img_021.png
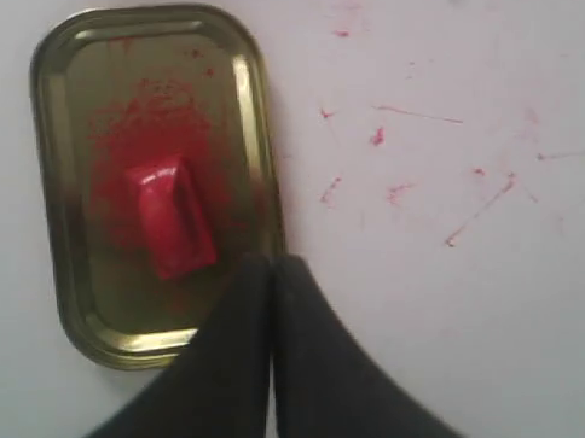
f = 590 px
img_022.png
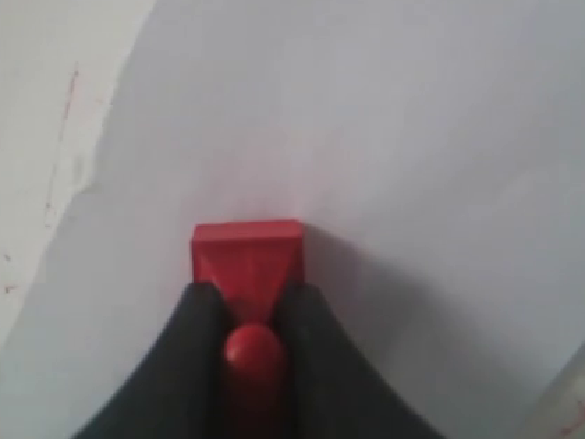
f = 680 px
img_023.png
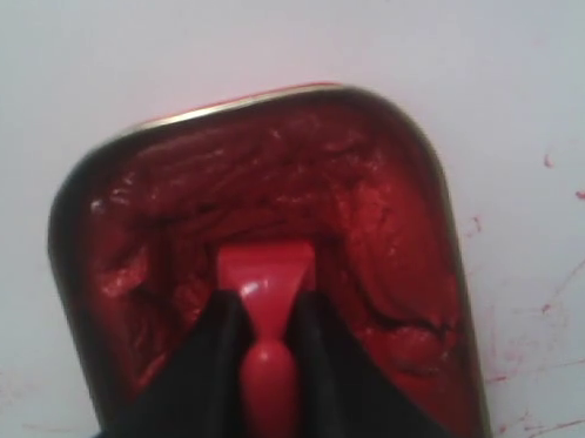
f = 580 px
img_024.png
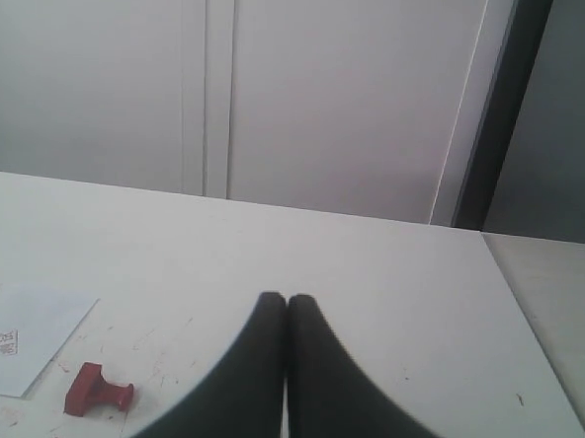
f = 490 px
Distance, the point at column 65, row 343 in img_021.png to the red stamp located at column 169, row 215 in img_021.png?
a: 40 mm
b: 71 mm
b

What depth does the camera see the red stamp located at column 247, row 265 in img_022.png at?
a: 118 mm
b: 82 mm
a

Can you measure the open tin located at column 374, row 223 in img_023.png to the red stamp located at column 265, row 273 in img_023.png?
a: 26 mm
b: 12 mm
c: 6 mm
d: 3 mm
a

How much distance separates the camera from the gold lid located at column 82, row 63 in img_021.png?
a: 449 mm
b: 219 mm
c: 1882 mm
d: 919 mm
b

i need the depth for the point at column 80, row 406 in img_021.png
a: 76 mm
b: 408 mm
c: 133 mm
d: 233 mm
d

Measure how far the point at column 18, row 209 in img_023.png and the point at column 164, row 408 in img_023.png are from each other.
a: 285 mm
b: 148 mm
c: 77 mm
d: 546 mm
c

